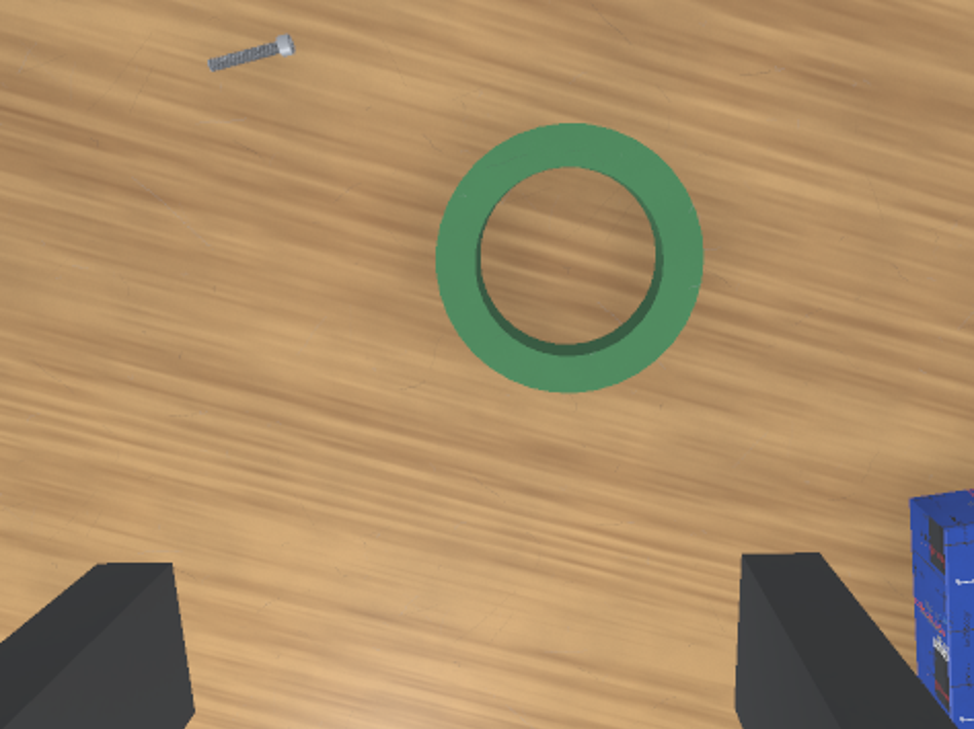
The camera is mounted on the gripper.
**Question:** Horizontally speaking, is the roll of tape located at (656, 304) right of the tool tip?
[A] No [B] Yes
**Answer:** [B] Yes

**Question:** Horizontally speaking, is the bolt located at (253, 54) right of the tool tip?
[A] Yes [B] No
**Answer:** [B] No

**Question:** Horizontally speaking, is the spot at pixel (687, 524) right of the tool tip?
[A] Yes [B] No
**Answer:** [A] Yes

